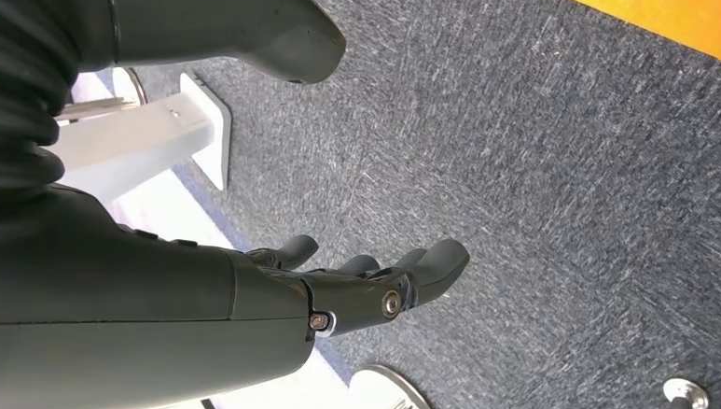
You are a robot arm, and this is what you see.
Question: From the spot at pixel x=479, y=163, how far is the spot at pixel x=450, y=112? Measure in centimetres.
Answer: 11.0 centimetres

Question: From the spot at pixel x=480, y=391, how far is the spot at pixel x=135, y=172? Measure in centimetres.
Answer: 116.5 centimetres

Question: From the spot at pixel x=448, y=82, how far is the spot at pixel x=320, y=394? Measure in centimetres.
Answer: 126.6 centimetres

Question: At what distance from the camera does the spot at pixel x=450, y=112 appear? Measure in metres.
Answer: 0.760 metres

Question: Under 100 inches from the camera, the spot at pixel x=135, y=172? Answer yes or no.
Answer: yes

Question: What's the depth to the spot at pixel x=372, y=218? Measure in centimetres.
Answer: 103.1 centimetres

